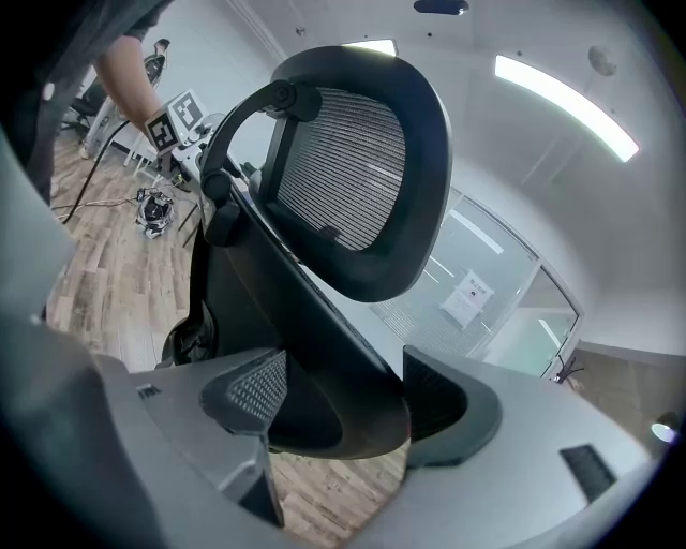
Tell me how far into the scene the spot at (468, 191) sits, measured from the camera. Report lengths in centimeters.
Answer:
141
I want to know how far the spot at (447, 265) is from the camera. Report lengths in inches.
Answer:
56
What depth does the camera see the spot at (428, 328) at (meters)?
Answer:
1.42
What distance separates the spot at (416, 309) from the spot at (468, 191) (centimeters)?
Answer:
143
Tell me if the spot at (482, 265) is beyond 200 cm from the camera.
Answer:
No
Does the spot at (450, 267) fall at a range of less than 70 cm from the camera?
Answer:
No
